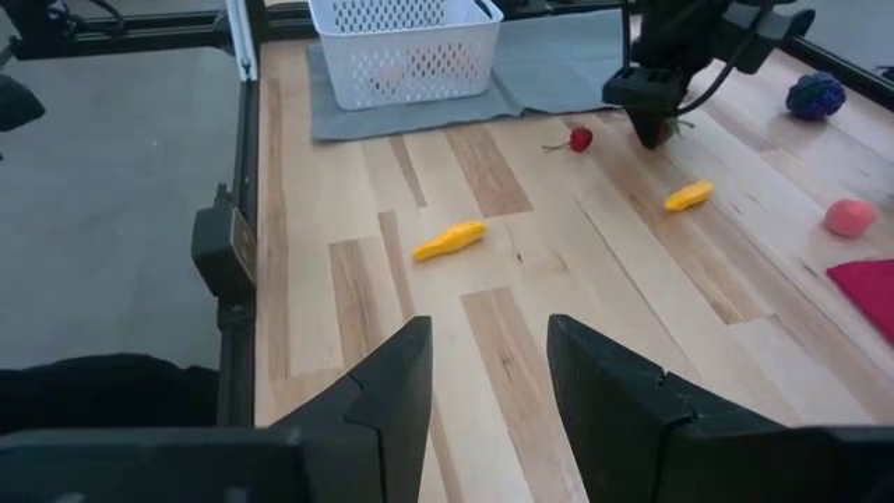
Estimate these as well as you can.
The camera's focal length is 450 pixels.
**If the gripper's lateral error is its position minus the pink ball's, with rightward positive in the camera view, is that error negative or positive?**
negative

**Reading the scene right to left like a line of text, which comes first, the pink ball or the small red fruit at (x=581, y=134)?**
the pink ball

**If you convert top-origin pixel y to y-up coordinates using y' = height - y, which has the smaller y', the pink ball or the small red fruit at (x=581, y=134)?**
the pink ball

